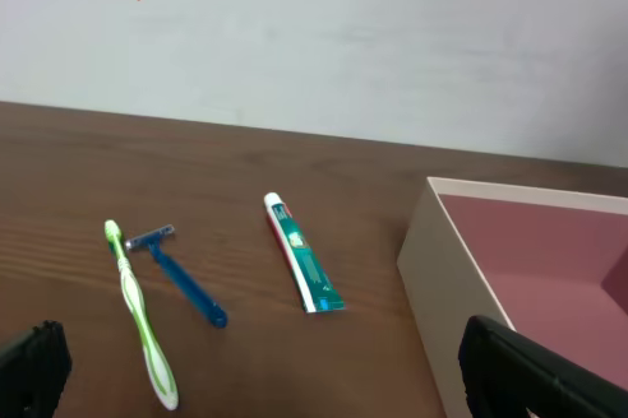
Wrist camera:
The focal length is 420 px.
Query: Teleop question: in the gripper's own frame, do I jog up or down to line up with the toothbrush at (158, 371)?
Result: down
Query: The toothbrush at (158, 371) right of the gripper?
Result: No
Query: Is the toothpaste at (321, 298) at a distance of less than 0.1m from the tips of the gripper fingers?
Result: No
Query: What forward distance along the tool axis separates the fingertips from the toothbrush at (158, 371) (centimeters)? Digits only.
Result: 10.9
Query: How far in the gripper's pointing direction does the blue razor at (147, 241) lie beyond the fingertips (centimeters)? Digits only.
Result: 24.1
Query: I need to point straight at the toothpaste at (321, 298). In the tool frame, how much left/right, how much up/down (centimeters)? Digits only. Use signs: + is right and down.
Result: [5.2, 14.3]
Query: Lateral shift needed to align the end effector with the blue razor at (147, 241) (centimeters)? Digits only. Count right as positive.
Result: -9.5
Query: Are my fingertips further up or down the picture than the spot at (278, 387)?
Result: Up
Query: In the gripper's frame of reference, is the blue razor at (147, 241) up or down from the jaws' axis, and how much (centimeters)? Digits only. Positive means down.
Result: 12.9
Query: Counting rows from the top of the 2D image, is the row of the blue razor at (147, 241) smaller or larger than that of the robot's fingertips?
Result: Smaller
